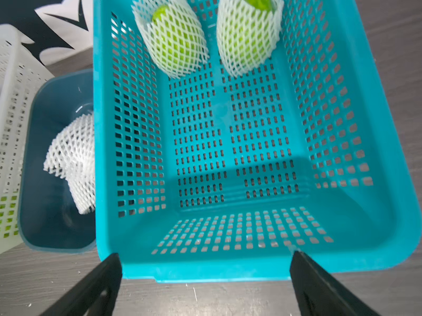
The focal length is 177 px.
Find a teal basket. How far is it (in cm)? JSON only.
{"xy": [394, 191], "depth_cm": 11.9}
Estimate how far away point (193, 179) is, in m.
0.268
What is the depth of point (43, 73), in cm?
29.5
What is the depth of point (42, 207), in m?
0.281
